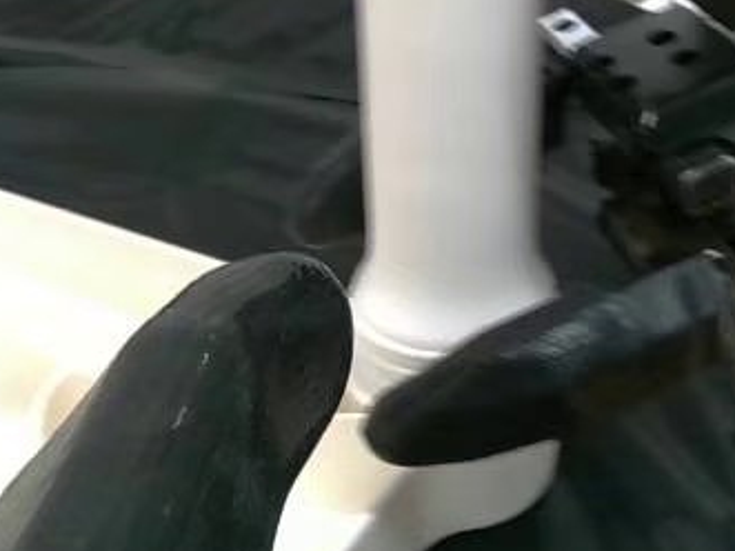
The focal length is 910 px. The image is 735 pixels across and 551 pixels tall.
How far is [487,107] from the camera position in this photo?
17.5 cm

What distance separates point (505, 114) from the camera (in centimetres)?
17.7

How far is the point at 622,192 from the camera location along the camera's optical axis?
203 millimetres

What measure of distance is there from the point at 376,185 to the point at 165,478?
13.7 cm

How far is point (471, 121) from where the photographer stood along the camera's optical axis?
17.6 centimetres

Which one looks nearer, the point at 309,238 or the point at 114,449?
the point at 114,449

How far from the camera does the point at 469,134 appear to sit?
0.177 meters

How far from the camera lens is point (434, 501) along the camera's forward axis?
0.214 metres

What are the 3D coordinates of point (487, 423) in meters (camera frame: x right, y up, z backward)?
(0.022, -0.027, -0.168)

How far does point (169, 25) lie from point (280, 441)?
458 millimetres

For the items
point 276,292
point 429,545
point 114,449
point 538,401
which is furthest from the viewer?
point 429,545

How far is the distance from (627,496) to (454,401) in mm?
84

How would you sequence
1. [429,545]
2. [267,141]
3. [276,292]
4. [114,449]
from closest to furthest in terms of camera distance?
[114,449] → [276,292] → [429,545] → [267,141]

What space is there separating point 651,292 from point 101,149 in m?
0.276

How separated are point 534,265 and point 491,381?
0.146 feet

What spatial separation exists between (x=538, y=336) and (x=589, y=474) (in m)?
0.084

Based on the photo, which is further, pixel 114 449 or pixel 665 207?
pixel 665 207

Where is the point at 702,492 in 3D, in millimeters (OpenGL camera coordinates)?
(85, -55, -228)

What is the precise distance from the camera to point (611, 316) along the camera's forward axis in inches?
6.51

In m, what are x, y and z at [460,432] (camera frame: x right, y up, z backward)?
(0.018, -0.029, -0.170)

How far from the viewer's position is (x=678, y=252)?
7.50 inches

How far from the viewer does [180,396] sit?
6.9cm

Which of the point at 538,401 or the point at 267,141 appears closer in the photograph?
the point at 538,401
